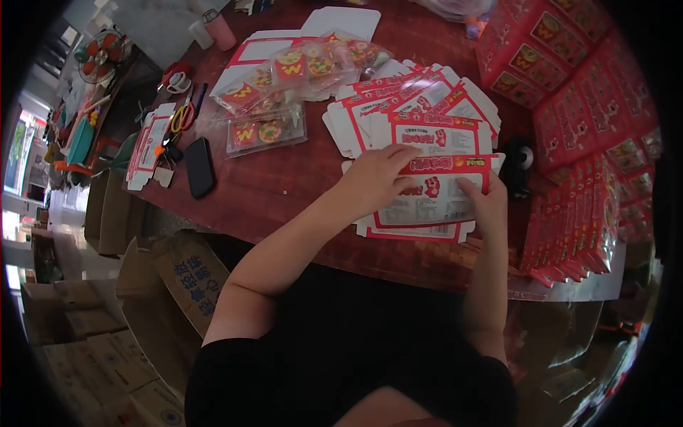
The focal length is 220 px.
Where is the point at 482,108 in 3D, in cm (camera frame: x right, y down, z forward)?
(33.9, -23.3, 38.4)

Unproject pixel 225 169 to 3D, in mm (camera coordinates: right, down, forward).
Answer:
(-279, -98, 495)

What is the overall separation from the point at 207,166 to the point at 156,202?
0.770 feet

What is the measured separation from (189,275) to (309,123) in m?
0.558

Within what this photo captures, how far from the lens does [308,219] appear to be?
292mm

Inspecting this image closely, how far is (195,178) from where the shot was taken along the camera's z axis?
482 millimetres

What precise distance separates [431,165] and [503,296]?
10.08 inches

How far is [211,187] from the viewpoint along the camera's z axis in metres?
0.481

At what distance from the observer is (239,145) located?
475 mm

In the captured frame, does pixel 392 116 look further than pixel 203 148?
No

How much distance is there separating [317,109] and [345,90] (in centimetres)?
8.0

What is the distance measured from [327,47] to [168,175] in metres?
0.567

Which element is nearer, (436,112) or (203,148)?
(436,112)

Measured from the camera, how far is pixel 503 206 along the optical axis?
0.270 metres

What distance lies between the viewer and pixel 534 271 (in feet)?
1.093

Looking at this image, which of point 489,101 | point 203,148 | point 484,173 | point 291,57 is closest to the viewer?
point 484,173

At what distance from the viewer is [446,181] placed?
1.021 feet

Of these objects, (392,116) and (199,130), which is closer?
(392,116)

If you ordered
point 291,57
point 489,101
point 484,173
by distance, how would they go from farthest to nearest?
point 291,57, point 489,101, point 484,173

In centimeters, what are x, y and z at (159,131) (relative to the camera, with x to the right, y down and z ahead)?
(-59.6, -26.0, 52.6)

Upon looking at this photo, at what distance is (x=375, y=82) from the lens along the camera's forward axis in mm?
435

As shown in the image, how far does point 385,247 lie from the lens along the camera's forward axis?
435 mm

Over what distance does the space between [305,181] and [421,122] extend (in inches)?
11.06
